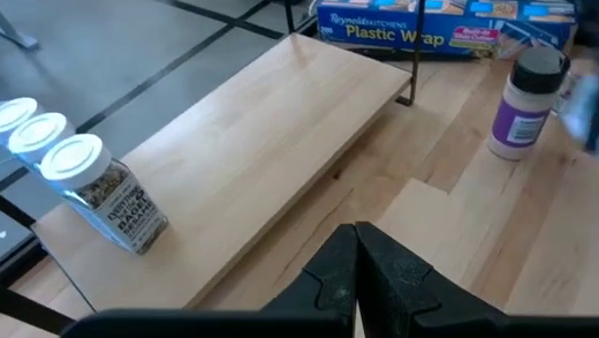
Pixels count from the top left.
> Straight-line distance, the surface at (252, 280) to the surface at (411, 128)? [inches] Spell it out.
Ten inches
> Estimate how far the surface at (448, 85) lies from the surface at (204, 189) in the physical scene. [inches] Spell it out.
Thirteen inches
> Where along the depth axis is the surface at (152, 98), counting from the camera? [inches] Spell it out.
Seventy-seven inches
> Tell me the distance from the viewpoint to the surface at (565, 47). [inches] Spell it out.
Eighteen inches
